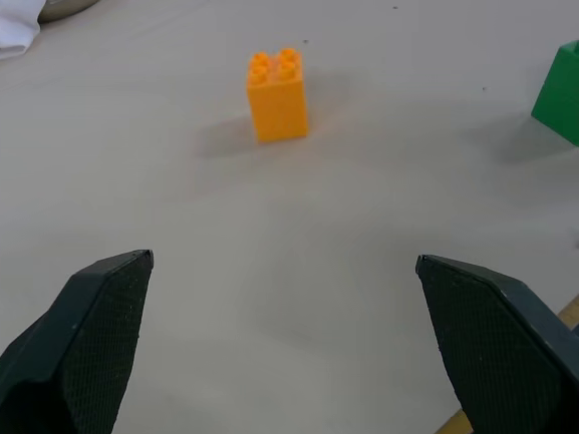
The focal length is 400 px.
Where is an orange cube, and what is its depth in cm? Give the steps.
Pixel: (278, 94)
Endpoints: (272, 55), (280, 139)
Size in pixels = √((280 − 272)² + (139 − 55)²) = 84 px
True size ≈ 5.1 cm
Distance = focal length × true size ÷ size in pixels = 400 × 5.1 ÷ 84 = 24.3 cm
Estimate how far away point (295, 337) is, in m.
0.157
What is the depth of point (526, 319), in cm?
6.5
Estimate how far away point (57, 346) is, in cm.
6.0
